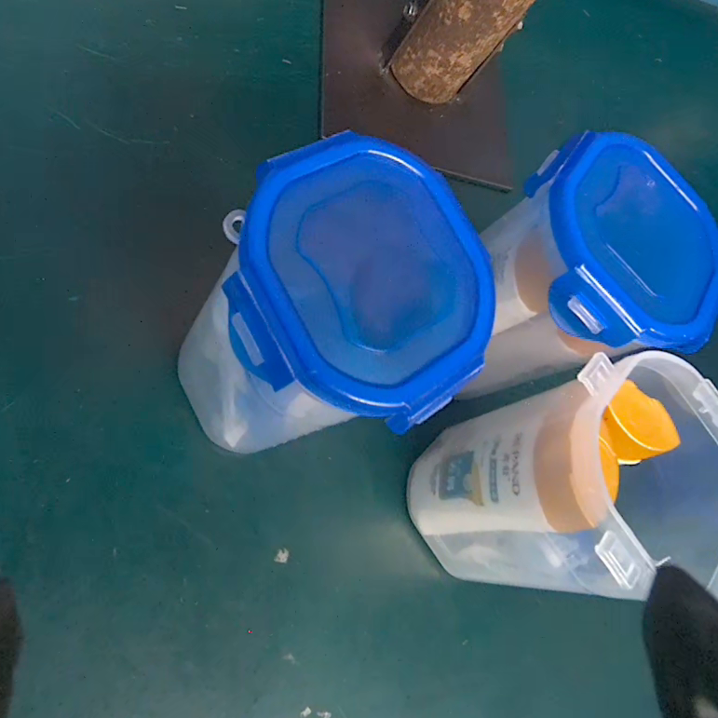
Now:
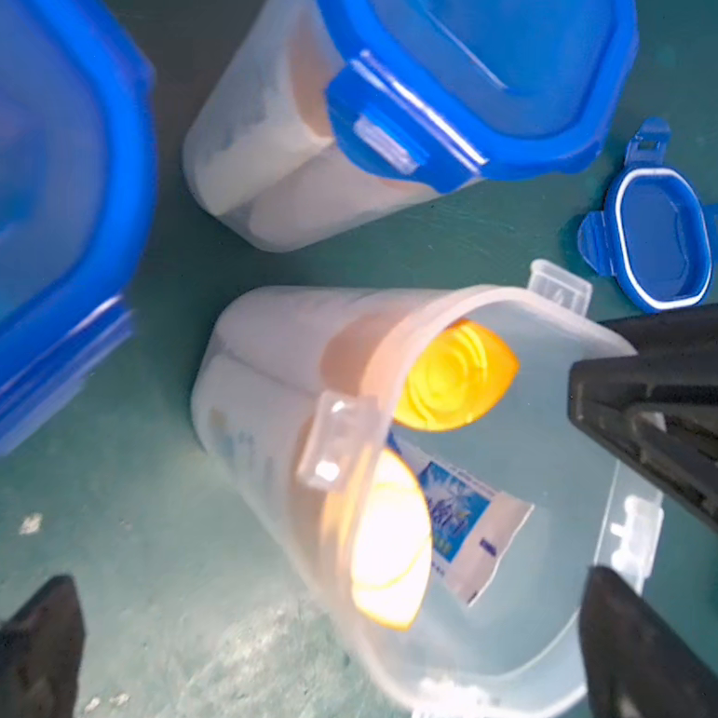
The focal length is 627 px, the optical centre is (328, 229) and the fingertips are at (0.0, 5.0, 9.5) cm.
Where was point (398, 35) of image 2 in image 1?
[599, 259]
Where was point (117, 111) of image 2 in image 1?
[481, 276]
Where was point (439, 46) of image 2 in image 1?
[618, 267]
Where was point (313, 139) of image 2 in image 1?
[525, 311]
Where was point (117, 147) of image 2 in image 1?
[481, 291]
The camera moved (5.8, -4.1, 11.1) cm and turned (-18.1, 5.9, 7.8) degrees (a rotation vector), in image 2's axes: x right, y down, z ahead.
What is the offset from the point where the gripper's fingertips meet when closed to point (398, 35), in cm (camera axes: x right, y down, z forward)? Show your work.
Same point in image 1: (599, 259)
Lens distortion: small
With the camera's turn undone = (599, 259) rotated by (18.1, -5.9, -7.8) degrees = (523, 26)
Parallax in x = 523 - 398 = 125 px
Pixels from centre = 523 - 328 = 195 px
Depth = (focal length * move right - pixels from centre * move ahead) / parallax = (627 * 5.8 - 195 * 11.1) / 125 = (3636.6 - 2164.5) / 125 = 1472.1 / 125 = 11.8 cm
Right of the camera ~ 1.3 cm
Down from the camera ~ -3.4 cm
Offset = (right, down, depth) - fingertips = (1.3, -3.4, 11.8) - (0.0, 5.0, 9.5) = (1.3, -8.4, 2.3) cm
Would the fingertips close on that exact spot? no
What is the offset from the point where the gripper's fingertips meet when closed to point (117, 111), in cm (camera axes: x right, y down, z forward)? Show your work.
Same point in image 1: (481, 276)
Lens distortion: small
With the camera's turn undone = (481, 276) rotated by (18.1, -5.9, -7.8) degrees = (409, 59)
Parallax in x = 409 - 117 = 292 px
Pixels from centre = 409 - 328 = 81 px
Depth = (focal length * move right - pixels from centre * move ahead) / parallax = (627 * 5.8 - 81 * 11.1) / 292 = (3636.6 - 899.1) / 292 = 2737.5 / 292 = 9.4 cm
Right of the camera = (x - centre x) * depth / focal length = (117 - 328) * 9.4 / 627 = -3.2 cm
Down from the camera = (y - centre y) * depth / focal length = (111 - 229) * 9.4 / 627 = -1.8 cm
Offset = (right, down, depth) - fingertips = (-3.2, -1.8, 9.4) - (0.0, 5.0, 9.5) = (-3.2, -6.8, -0.1) cm
Would the fingertips close on that exact spot? no
